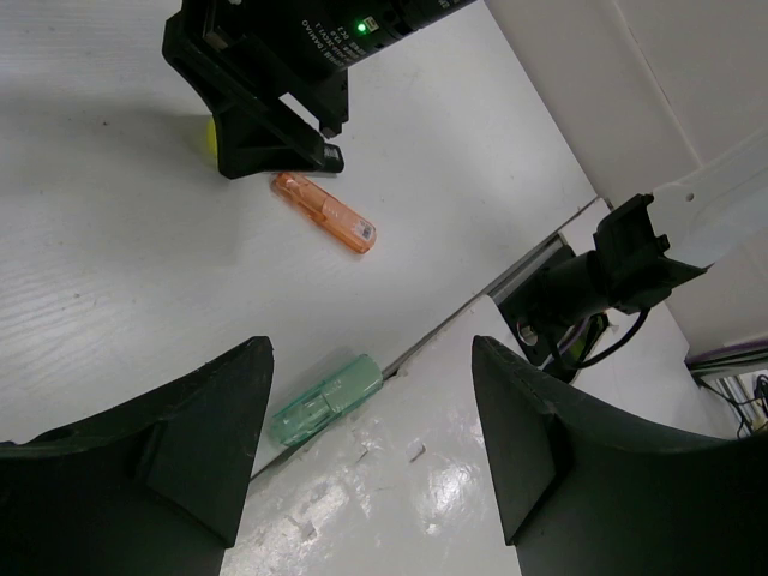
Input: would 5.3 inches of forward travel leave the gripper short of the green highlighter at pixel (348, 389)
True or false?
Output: false
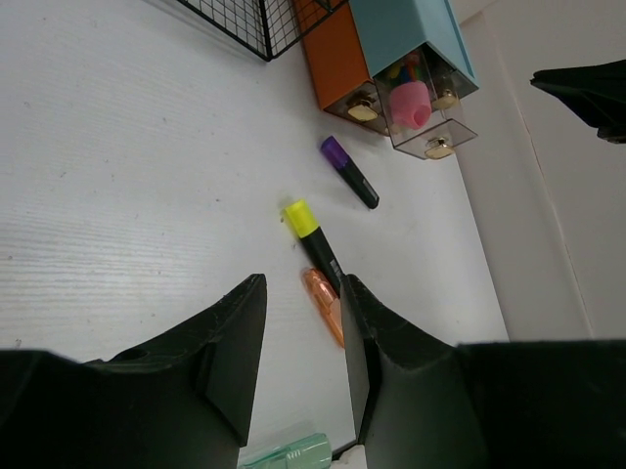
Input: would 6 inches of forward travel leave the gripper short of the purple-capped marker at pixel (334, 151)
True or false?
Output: true
